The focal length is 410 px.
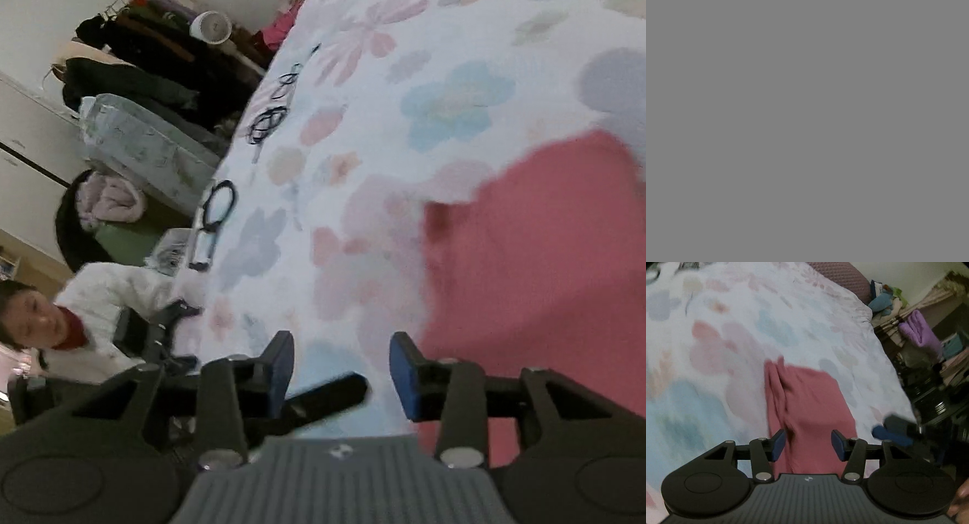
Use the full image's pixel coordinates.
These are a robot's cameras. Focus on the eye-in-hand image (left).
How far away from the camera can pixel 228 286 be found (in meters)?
0.652

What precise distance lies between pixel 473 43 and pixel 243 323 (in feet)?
1.647

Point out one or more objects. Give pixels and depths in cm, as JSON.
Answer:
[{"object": "garment", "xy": [556, 270], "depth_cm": 25.5}]

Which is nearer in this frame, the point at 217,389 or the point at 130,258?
the point at 217,389

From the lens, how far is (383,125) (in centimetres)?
54.4

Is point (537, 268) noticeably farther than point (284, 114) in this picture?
No

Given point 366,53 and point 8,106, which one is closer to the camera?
point 366,53

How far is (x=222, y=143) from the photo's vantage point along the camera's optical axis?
213.2 cm

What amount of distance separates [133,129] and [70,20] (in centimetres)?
130.2

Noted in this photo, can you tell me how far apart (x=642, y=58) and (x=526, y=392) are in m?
0.365

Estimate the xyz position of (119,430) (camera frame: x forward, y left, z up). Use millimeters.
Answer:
(63, 37, -30)

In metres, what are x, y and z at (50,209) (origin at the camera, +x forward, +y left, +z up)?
(2.049, 1.627, 0.293)

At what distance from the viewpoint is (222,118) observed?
87.19 inches

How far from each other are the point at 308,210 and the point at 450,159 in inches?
9.71

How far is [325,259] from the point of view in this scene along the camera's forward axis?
486mm

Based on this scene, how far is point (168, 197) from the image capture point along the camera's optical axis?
1.954 m

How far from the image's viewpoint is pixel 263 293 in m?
0.577

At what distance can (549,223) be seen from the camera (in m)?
0.275
